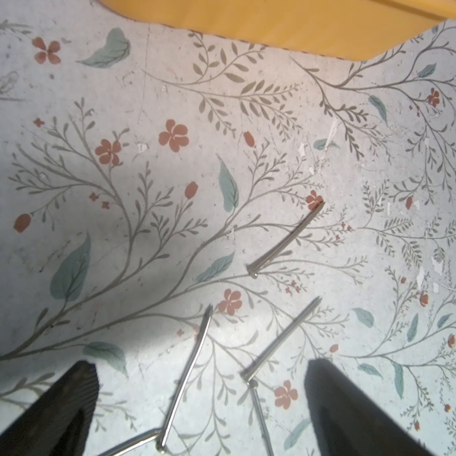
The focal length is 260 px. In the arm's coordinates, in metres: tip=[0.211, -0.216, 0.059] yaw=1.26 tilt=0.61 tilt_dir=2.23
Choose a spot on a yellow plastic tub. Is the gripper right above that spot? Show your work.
Yellow plastic tub: at (347, 29)
Spot straight below the gripper: (167, 330)
Offset right in the image ≈ 0.095 m
Offset up in the image ≈ 0.156 m
Image right, in the arm's axes = (cos(yaw), sin(yaw)) = (cos(1.26), sin(1.26)) = (0.306, 0.952)
Image up, in the arm's axes = (-sin(yaw), cos(yaw)) = (-0.952, 0.306)
Move = offset right · image right + offset up · image up = 0.095 · (0.306, 0.952) + 0.156 · (-0.952, 0.306) = (-0.119, 0.138) m
New position = tip + move = (0.211, -0.216) + (-0.119, 0.138) = (0.092, -0.078) m
Length of the move = √((-0.119)² + 0.138²) = 0.182 m
Lined up (within 0.02 m)? 0.182 ≥ 0.02, so no
